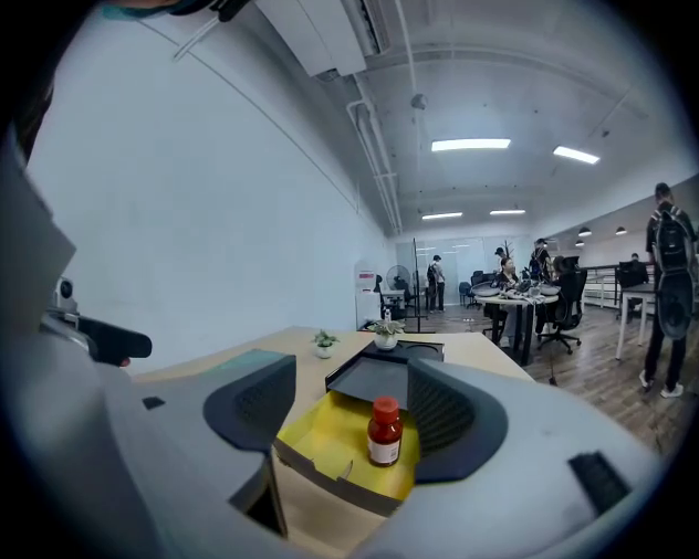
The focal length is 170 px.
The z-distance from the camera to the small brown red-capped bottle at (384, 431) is 0.5 feet.
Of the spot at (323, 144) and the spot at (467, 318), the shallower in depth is the spot at (323, 144).
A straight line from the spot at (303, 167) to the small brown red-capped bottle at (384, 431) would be 5.5 feet long.
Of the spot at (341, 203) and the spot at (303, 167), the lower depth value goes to the spot at (303, 167).
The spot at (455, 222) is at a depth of 15.6 feet.
